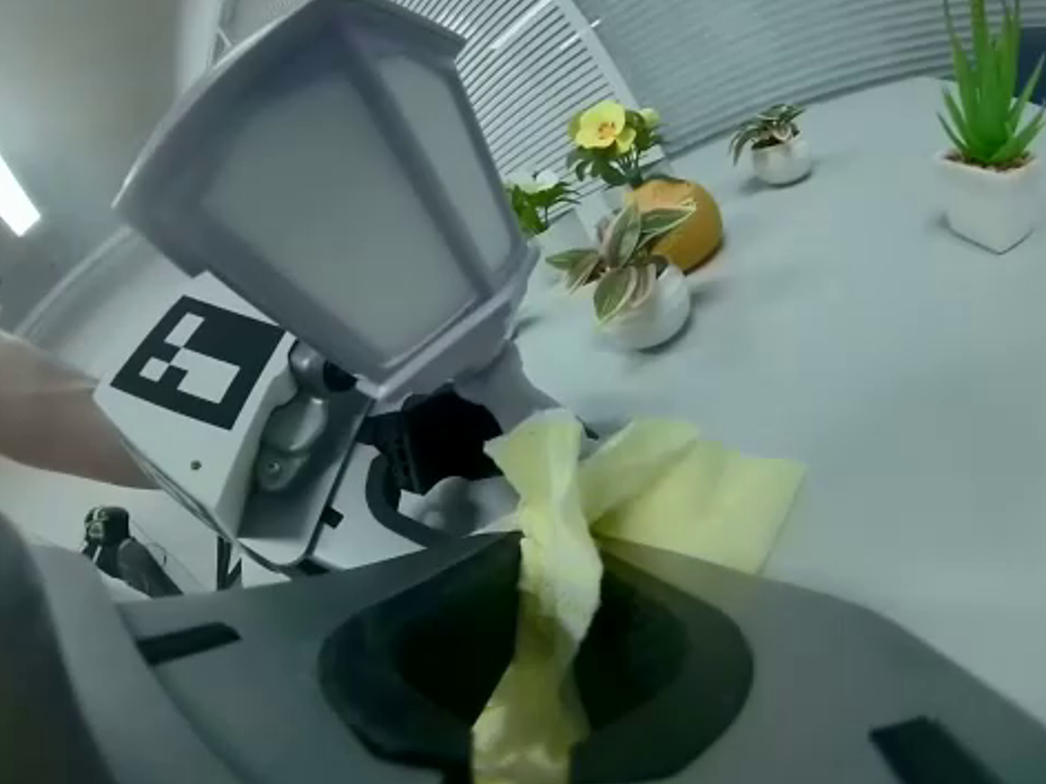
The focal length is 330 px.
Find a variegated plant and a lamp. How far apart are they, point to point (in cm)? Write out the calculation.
Variegated plant: pixel (621, 269), depth ≈ 17.7 cm
Lamp: pixel (326, 171), depth ≈ 4.9 cm
Gap in the image plane ≈ 8.5 cm
Depth gap = 17.7 − 4.9 = 12.8 cm
Distance = √(gap in the image plane² + depth gap²) = √(8.5² + 12.8²) = 15.4 cm
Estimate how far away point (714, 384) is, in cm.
16.2
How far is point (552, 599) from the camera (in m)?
0.072
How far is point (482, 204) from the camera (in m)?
0.077
